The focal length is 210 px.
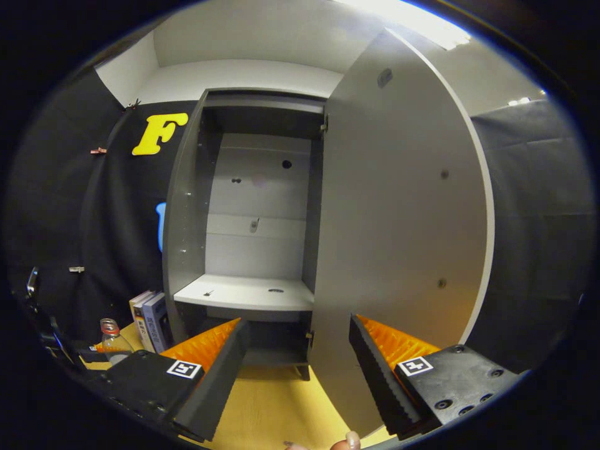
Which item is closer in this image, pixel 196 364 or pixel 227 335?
pixel 196 364

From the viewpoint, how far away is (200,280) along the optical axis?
53.5 centimetres

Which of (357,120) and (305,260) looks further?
(305,260)

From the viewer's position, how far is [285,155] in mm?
719

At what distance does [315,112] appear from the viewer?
19.65 inches

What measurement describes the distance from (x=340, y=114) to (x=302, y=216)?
420 millimetres

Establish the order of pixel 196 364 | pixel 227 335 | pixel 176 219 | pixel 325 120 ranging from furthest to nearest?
pixel 325 120 → pixel 176 219 → pixel 227 335 → pixel 196 364

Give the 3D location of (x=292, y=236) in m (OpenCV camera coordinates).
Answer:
(-0.025, 0.046, 0.699)

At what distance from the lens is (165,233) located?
0.36 m

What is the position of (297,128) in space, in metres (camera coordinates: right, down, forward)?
(-0.007, -0.388, 0.631)

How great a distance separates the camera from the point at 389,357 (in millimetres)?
75

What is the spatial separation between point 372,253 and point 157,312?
637mm

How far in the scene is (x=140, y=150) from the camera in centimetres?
74.3

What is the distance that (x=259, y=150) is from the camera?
0.70 meters

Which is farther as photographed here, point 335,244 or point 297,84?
point 297,84

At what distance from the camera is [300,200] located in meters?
0.71

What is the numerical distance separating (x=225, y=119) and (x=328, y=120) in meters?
0.34

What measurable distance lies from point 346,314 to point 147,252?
916 millimetres

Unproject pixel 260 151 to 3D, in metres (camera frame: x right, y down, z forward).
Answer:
(-0.148, -0.318, 0.703)

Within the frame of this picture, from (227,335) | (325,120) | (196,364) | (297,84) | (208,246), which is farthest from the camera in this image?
(297,84)

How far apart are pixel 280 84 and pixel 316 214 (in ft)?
3.98

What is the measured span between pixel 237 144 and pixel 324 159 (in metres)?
0.39

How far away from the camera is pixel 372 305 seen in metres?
0.24
